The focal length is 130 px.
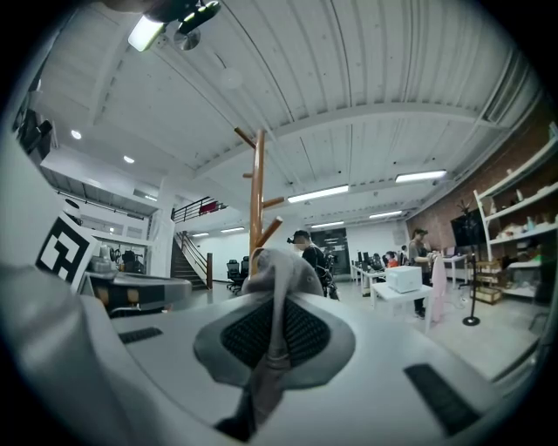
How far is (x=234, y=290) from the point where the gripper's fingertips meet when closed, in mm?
4631

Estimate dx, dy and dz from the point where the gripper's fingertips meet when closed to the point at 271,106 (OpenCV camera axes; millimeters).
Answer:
(-97, -1389, 1095)

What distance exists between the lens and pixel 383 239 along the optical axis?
412.7cm

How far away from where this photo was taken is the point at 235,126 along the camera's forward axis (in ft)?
4.60

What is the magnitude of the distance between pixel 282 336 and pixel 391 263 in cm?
383.8

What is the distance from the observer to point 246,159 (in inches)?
79.28

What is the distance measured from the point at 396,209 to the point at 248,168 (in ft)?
16.17

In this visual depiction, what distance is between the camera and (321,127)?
50.97 inches

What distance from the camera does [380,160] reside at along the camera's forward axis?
6.521 feet

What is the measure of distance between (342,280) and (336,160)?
435.3cm

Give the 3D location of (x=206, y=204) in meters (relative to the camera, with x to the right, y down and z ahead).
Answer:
(-2.920, -0.777, 4.729)

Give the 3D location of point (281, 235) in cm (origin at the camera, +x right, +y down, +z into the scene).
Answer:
(1.5, 40.4, 455.1)

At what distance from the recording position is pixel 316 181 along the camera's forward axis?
2749mm

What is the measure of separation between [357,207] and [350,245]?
1.44 m

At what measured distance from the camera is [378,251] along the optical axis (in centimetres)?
410.9

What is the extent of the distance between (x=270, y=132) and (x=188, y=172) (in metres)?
1.66

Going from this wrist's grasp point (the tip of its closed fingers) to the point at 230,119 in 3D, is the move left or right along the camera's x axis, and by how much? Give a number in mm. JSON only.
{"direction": "left", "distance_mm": 598}

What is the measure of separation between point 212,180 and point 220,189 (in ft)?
0.89

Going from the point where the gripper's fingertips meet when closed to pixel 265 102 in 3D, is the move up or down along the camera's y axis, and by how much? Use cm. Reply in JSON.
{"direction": "up", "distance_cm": 140.1}

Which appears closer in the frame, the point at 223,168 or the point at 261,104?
the point at 261,104

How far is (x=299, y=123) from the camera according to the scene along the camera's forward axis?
1.36 metres

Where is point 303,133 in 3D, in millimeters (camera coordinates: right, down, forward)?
(277, -1085, 1386)

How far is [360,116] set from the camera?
1080 millimetres

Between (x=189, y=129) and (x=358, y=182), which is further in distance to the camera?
(x=358, y=182)

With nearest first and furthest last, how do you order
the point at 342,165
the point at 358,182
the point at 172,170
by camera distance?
the point at 172,170 < the point at 342,165 < the point at 358,182

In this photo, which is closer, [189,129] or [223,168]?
[189,129]

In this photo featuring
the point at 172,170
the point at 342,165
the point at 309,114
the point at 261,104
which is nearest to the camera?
the point at 261,104
